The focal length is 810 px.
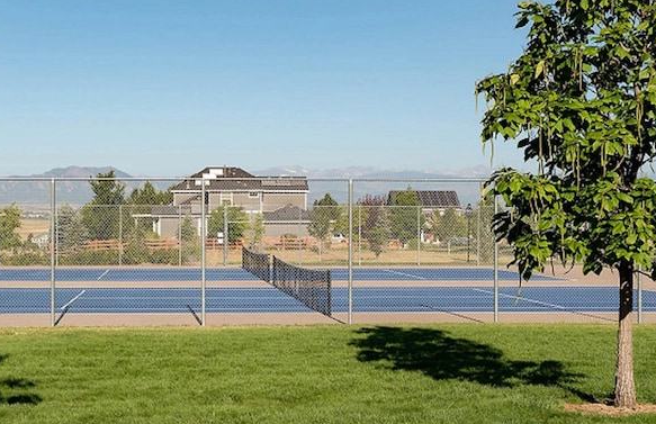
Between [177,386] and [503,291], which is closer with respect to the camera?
[177,386]

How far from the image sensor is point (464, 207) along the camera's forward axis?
35.7 metres

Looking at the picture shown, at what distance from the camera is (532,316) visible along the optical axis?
1956cm

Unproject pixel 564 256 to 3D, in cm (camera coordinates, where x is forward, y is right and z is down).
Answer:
(872, 253, 48)

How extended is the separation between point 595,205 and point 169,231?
1267 inches

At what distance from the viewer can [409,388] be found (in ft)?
34.5

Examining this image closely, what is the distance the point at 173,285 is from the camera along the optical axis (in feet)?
103

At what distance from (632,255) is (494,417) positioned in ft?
7.67

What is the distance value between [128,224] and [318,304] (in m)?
15.5

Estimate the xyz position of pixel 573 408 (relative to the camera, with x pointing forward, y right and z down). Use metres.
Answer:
(9.44, 2.84, 2.28)

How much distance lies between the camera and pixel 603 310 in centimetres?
2175

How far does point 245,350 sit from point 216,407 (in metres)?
4.19

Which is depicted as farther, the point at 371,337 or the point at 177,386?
the point at 371,337

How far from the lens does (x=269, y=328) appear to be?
647 inches

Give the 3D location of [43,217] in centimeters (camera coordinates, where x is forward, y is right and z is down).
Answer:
(2758, -962, 19)

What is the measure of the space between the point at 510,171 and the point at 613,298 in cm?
1929

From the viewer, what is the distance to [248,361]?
12.6 m

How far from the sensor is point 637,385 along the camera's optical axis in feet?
35.1

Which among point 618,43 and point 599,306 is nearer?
point 618,43

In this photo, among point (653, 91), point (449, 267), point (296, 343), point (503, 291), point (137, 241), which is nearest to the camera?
point (653, 91)

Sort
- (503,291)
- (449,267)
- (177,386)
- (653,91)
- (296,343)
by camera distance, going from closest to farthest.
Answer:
(653,91) → (177,386) → (296,343) → (503,291) → (449,267)

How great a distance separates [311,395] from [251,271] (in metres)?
27.0

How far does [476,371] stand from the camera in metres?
11.8
